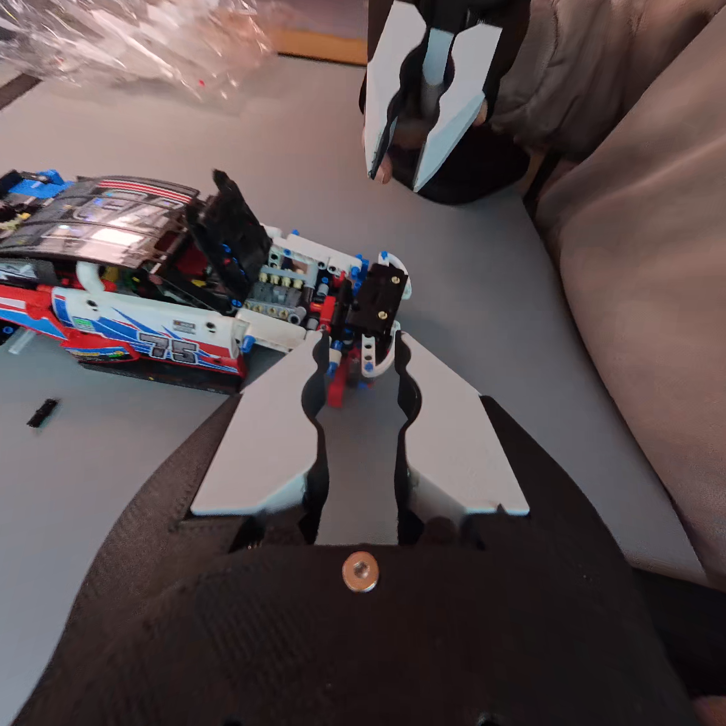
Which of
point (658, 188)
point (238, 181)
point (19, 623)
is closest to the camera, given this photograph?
point (19, 623)

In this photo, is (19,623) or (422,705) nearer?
(422,705)

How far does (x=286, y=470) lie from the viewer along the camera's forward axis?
71 millimetres

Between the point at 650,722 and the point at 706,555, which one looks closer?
the point at 650,722

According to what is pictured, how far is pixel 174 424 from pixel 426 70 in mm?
280

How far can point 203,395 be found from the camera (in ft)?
0.626

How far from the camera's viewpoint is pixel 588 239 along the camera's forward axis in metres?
0.239

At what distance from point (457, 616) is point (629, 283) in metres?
0.248

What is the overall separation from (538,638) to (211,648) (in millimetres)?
46

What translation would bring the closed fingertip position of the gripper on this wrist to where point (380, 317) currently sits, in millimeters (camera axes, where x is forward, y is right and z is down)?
(28, 10, -13)

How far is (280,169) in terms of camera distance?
1.094 ft

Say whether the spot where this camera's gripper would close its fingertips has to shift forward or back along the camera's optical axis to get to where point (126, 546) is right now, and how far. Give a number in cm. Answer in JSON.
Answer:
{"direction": "back", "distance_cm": 9.6}

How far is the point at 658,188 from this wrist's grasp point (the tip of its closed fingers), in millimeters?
222

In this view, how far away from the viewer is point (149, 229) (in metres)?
0.162

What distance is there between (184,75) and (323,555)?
21.54 inches

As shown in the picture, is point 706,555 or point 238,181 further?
point 238,181

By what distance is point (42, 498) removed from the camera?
15.3 centimetres

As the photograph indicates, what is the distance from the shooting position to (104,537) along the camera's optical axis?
147 mm

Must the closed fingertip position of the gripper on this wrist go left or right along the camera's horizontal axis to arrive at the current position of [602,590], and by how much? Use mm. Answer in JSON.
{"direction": "right", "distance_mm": 40}

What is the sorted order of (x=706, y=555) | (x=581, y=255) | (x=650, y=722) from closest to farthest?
(x=650, y=722), (x=706, y=555), (x=581, y=255)

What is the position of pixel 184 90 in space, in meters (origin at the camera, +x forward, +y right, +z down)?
(0.378, -0.221, -0.338)

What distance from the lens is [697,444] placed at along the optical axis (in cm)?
16.5

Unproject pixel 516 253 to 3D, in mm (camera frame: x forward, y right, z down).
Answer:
(301, 152, -108)

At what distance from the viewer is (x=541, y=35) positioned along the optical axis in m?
0.237

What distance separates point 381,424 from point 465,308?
0.420 feet

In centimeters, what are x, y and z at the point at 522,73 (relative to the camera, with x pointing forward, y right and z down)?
(25.4, 13.3, -24.1)

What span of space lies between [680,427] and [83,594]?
10.04 inches
